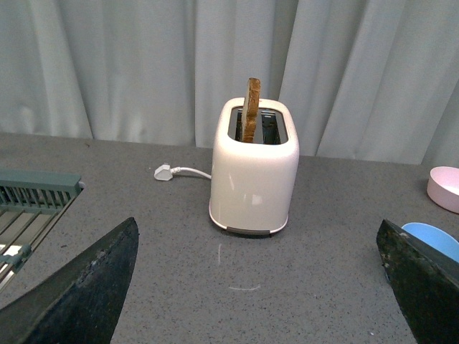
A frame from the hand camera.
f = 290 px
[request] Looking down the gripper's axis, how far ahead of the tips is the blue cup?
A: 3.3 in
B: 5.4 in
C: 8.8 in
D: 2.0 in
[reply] C
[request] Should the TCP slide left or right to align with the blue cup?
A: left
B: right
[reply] B
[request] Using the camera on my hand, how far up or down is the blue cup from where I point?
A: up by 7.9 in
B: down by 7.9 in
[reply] B
